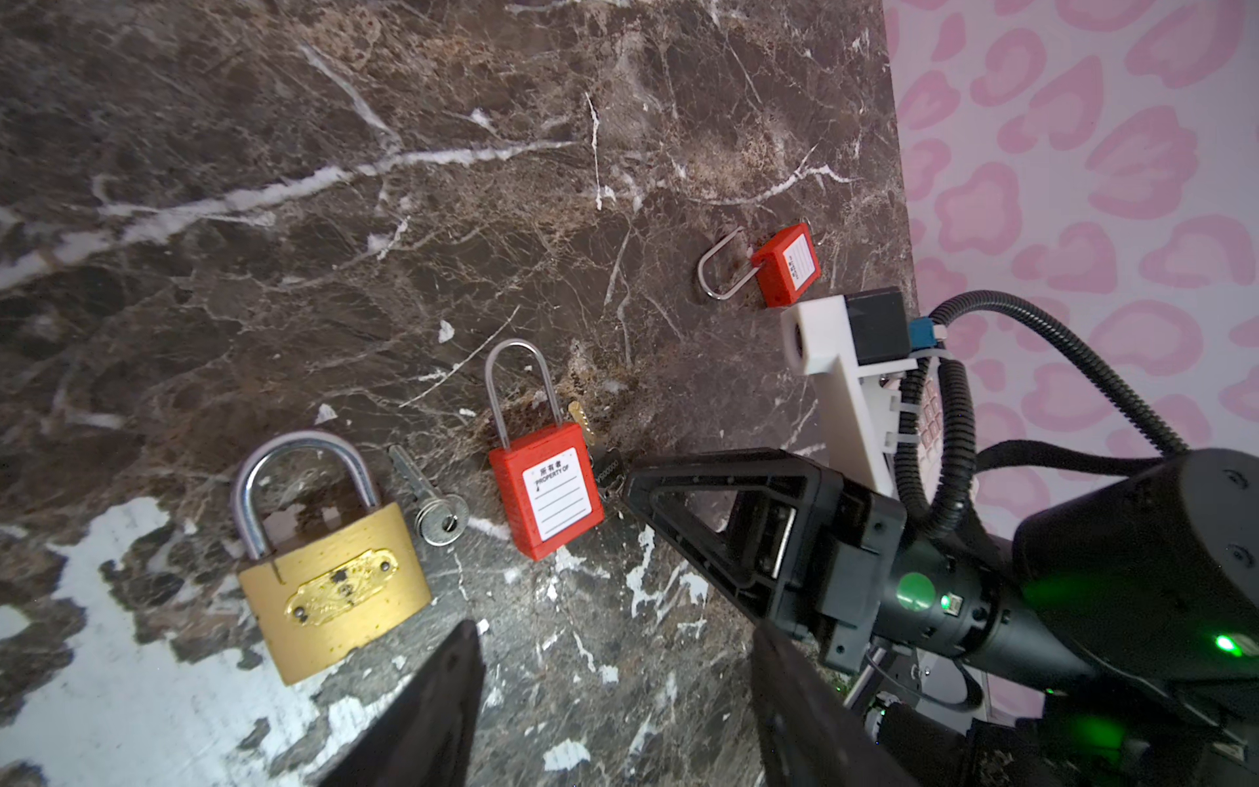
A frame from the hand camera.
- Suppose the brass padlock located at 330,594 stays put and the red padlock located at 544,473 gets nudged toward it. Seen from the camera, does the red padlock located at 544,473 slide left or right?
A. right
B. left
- B
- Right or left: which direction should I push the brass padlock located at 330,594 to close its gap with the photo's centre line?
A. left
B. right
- B
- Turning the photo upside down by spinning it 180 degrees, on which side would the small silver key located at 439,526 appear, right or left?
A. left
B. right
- B
